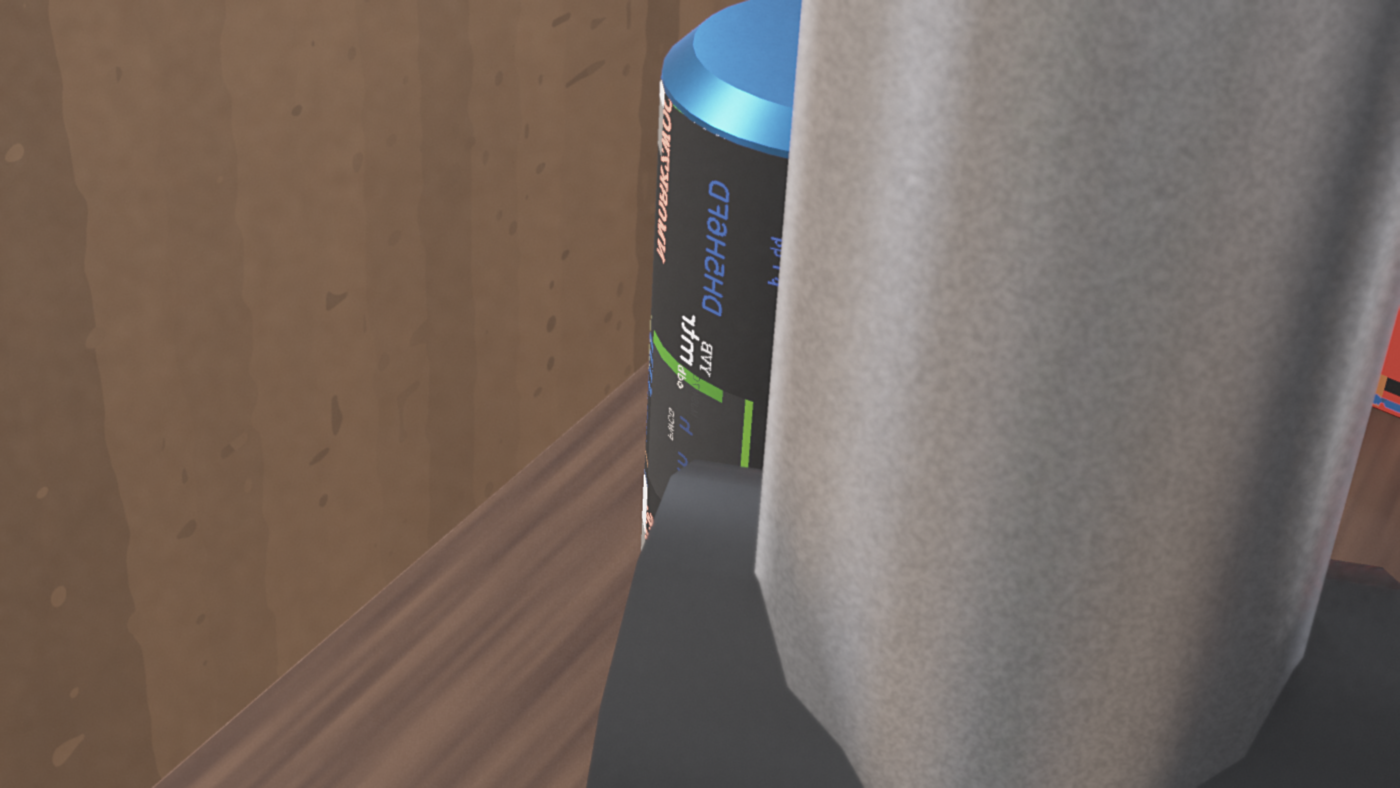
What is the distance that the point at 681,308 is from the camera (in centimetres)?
26.5

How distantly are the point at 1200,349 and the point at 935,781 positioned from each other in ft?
0.151

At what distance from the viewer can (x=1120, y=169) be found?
0.130 meters

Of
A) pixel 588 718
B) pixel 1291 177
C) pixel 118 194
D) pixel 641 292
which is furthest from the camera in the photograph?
pixel 641 292

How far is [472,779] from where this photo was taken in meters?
0.329

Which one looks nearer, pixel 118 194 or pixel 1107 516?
pixel 1107 516

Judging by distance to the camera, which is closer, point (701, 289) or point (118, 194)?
point (701, 289)

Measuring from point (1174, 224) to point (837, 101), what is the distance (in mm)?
27

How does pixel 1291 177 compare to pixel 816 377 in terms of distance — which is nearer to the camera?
pixel 1291 177

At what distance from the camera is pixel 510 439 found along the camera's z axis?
103.0 cm

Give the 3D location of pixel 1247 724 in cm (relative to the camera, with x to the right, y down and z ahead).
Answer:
(4.6, 2.8, 16.3)

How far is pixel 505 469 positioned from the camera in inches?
40.76

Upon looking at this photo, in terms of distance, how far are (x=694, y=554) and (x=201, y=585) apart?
0.680 metres

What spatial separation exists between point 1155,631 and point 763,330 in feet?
0.365

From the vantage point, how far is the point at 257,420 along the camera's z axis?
82.2cm

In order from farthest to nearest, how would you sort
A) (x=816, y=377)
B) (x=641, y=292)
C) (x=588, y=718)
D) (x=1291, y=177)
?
(x=641, y=292) > (x=588, y=718) > (x=816, y=377) > (x=1291, y=177)

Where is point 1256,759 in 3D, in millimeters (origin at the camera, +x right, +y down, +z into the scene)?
(48, 31, 165)

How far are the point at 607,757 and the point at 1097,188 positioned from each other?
0.069 m

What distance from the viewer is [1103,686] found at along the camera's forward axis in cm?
15.4

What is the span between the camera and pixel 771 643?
17.3cm

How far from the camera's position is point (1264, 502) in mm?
148

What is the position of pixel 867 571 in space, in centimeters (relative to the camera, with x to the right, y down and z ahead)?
(1.4, 1.4, 15.7)
